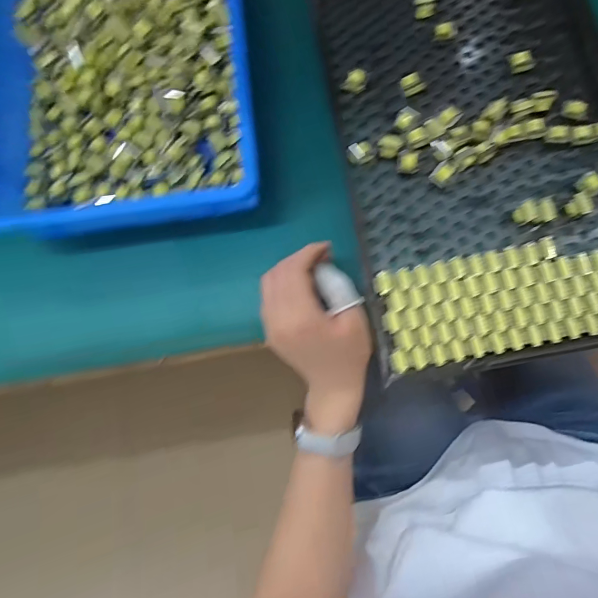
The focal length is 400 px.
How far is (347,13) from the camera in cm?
40.5

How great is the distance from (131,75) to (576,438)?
60.0cm

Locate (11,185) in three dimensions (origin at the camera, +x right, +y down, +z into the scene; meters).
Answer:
(-0.262, -0.108, 0.416)

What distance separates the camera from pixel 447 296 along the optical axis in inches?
13.27

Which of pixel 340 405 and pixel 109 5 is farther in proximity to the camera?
pixel 109 5

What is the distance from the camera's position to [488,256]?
335mm

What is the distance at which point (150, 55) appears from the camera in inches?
15.86

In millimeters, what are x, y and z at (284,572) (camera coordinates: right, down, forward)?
(-8, 221, 346)

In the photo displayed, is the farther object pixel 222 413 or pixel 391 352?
pixel 222 413

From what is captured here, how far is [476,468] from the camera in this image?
1.339 feet

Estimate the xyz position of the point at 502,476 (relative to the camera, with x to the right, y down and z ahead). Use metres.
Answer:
(0.208, 0.178, 0.390)

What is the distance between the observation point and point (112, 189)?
0.405 meters

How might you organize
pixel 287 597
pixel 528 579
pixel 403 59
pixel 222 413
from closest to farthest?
pixel 528 579, pixel 287 597, pixel 403 59, pixel 222 413

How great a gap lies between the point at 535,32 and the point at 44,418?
976 mm

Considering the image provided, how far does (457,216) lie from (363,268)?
0.102m

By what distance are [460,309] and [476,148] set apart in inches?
6.01

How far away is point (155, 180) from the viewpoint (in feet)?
1.300

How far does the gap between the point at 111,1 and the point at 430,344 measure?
0.443 meters

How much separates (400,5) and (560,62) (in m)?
0.179

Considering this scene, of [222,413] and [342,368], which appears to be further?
[222,413]

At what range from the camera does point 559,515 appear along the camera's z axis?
343 millimetres

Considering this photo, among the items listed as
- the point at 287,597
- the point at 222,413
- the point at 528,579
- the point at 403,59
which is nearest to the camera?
the point at 528,579

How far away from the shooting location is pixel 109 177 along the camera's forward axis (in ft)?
1.335
